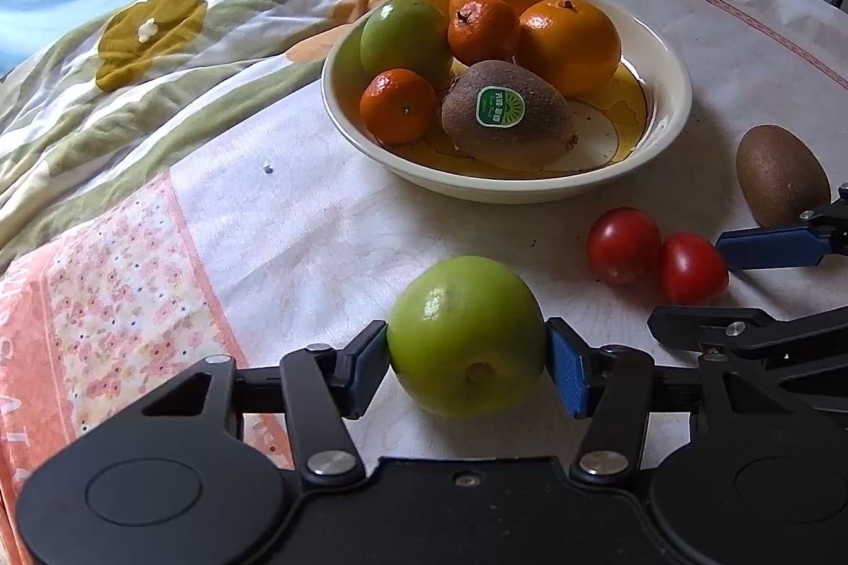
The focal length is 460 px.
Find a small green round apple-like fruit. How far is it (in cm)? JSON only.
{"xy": [466, 339], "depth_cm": 12.3}
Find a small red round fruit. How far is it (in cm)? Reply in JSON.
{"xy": [624, 239], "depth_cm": 17.6}
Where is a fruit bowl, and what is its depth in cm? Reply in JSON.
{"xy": [634, 116], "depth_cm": 24.2}
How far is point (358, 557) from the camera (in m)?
0.044
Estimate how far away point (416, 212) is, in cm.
21.7
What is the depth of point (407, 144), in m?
0.225
